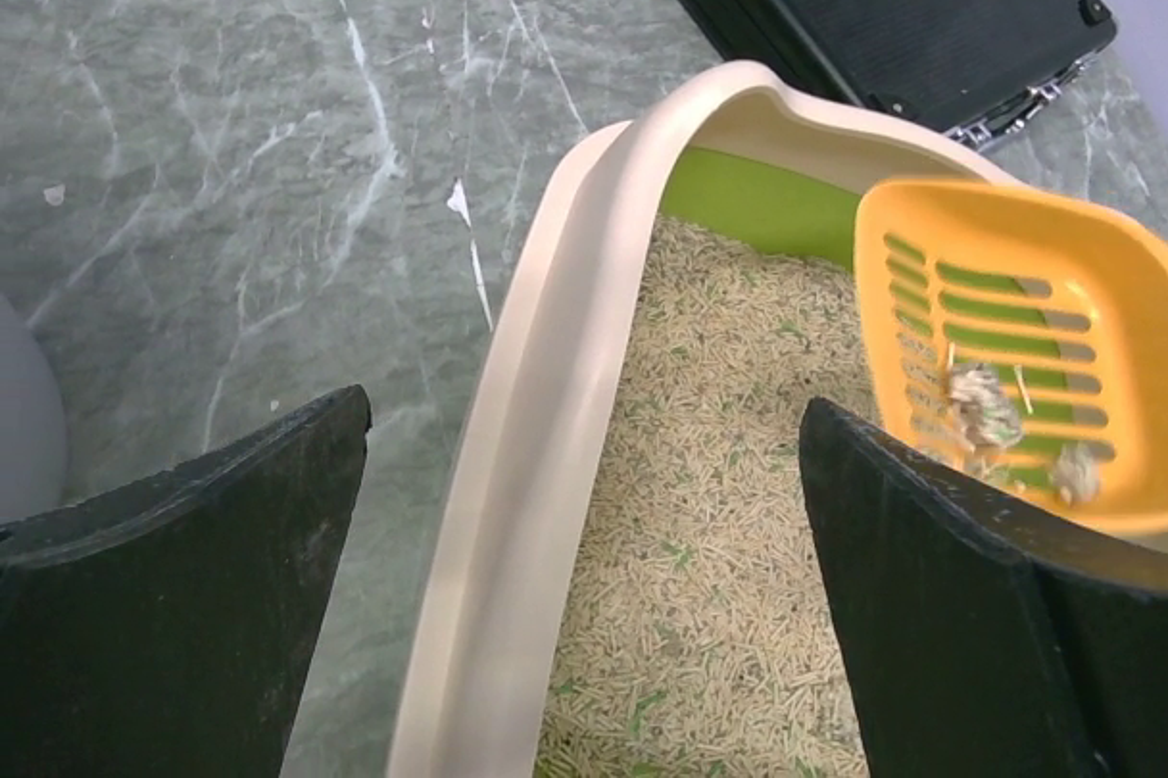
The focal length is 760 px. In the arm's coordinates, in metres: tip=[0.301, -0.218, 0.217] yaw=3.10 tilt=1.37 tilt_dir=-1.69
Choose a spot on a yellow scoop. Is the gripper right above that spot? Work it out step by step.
Yellow scoop: pixel (1044, 287)
Going straight down, the gripper lands at: (487, 512)
Gap right in the picture: about 0.161 m
Gap up in the picture: about 0.071 m
Picture right, in the arm's axes = (cos(yaw), sin(yaw)) = (cos(3.10), sin(3.10)) = (-0.999, 0.042)
Picture up, in the arm's axes = (-sin(yaw), cos(yaw)) = (-0.042, -0.999)
Move = gap right * picture right + gap up * picture up = 0.161 * (-0.999, 0.042) + 0.071 * (-0.042, -0.999) = (-0.164, -0.064) m
Goal = tip + move = (0.301, -0.218) + (-0.164, -0.064) = (0.137, -0.282) m
Length of the move = sqrt((-0.164)^2 + (-0.064)^2) = 0.176 m
Lined up (within 0.02 m)? 0.176 >= 0.02, so no
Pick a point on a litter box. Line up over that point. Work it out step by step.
Litter box: pixel (765, 164)
Going straight down, the gripper lands at: (487, 512)
Gap right in the picture: about 0.119 m
Gap up in the picture: about 0.176 m
Picture right, in the arm's axes = (cos(yaw), sin(yaw)) = (cos(3.10), sin(3.10)) = (-0.999, 0.042)
Picture up, in the arm's axes = (-sin(yaw), cos(yaw)) = (-0.042, -0.999)
Move = gap right * picture right + gap up * picture up = 0.119 * (-0.999, 0.042) + 0.176 * (-0.042, -0.999) = (-0.126, -0.171) m
Goal = tip + move = (0.301, -0.218) + (-0.126, -0.171) = (0.175, -0.389) m
Length of the move = sqrt((-0.126)^2 + (-0.171)^2) = 0.212 m
Already lined up (within 0.02 m)? 0.212 >= 0.02, so no
